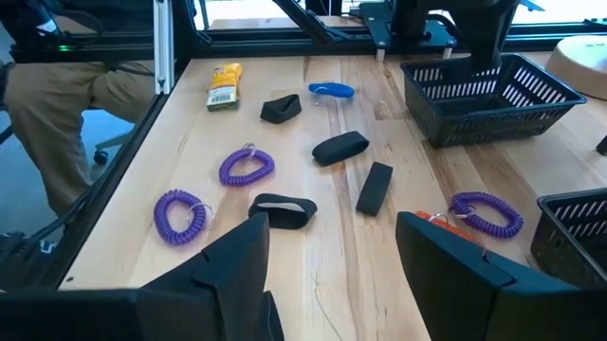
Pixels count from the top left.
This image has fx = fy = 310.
Is the distance from the camera to the point at (223, 31) greater than the distance to the point at (505, 178)? -> yes
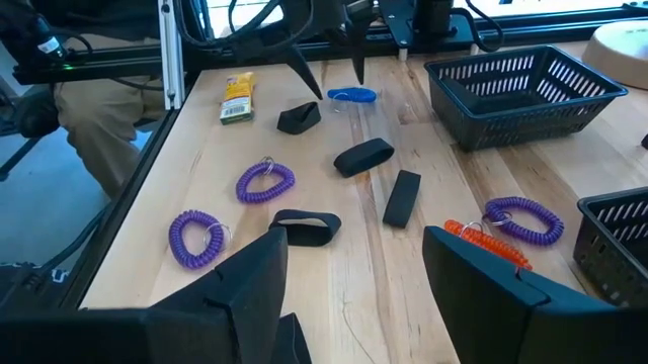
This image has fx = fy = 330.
Is the distance from the camera to the point at (258, 76) greater than the distance to the point at (88, 88)? -> no
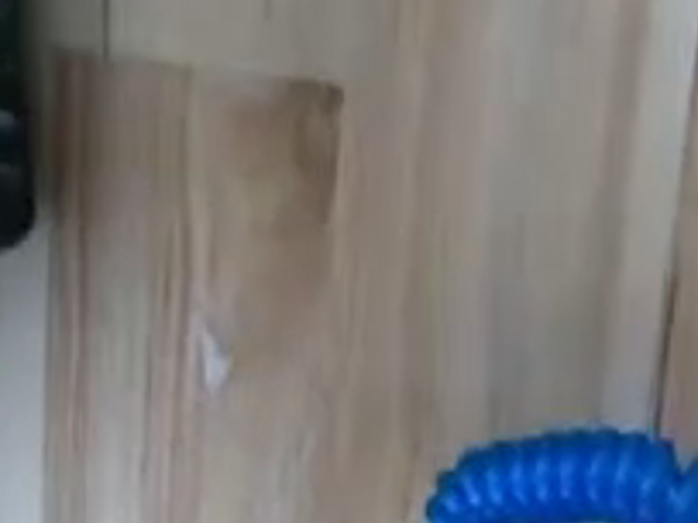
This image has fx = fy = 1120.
Is the distance from the camera to the point at (603, 332) greater than the distance to the point at (73, 12)? -> no
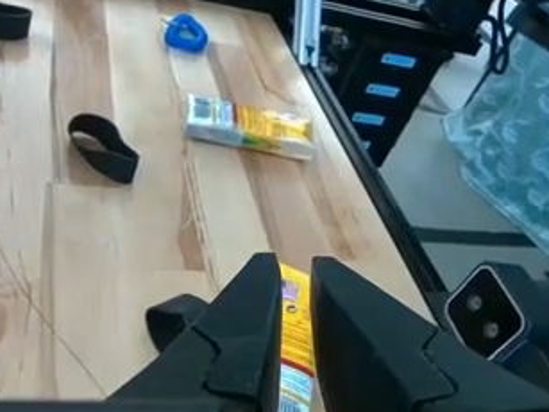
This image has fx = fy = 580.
Is the distance from the camera to the point at (487, 111) greater than the distance to the point at (86, 135)? -> yes
